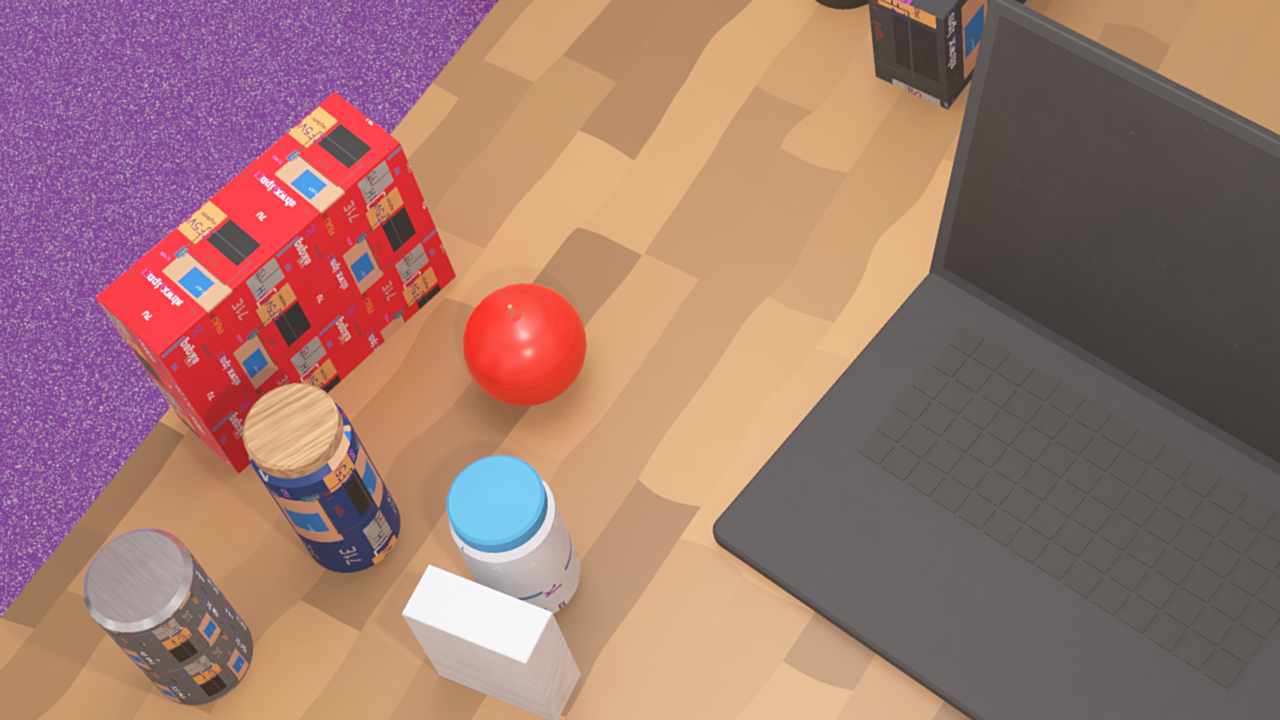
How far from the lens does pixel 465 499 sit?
1234mm

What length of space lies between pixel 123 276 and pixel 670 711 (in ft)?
1.393

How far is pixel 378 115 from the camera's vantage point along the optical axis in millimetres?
2740

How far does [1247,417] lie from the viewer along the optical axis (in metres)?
1.263

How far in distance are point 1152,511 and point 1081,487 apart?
44 millimetres

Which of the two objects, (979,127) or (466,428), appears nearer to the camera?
(979,127)

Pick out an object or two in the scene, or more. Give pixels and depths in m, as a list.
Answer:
- box (492, 643): 1.203 m
- jar (513, 532): 1.218 m

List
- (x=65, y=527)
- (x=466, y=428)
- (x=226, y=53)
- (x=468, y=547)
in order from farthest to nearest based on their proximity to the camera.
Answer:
(x=226, y=53) → (x=65, y=527) → (x=466, y=428) → (x=468, y=547)

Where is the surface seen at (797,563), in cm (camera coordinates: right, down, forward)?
(9.6, 12.3, 128.9)

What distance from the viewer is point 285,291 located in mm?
1321

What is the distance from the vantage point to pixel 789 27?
59.73 inches

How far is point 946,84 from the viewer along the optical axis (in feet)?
4.705

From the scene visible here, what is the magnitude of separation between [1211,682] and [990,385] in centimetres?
23.1

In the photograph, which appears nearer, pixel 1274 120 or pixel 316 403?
pixel 316 403

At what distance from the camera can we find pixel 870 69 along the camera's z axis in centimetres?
148.7

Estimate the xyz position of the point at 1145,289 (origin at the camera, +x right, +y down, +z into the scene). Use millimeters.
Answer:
(301, -42, 1266)

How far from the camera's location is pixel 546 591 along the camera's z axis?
4.194ft

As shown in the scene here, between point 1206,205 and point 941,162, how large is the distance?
265 mm
